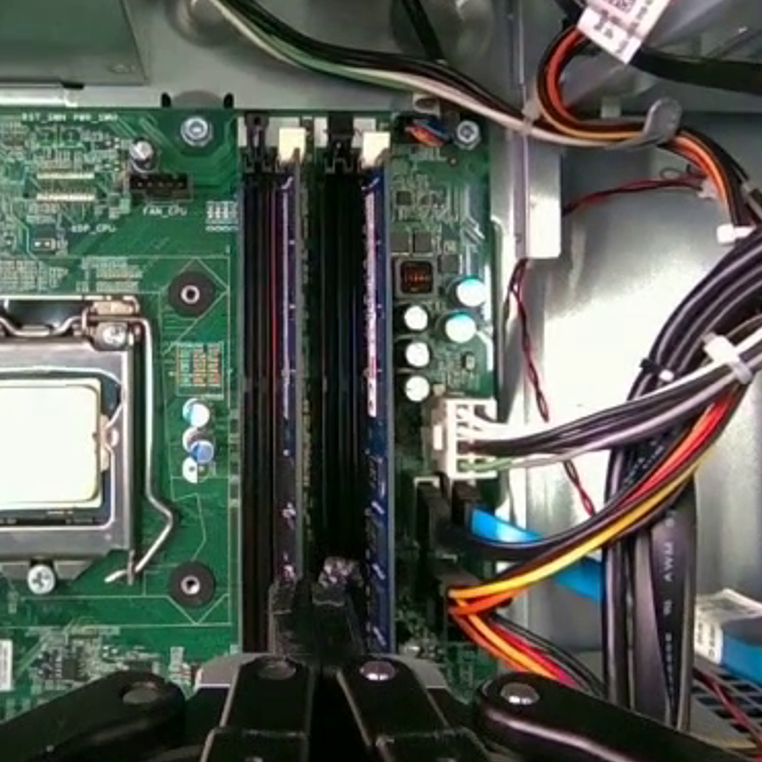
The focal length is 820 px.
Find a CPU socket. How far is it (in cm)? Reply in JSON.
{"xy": [50, 428], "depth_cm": 20.5}
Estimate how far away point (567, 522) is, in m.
0.228
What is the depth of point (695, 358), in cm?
17.1
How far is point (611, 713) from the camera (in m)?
0.098
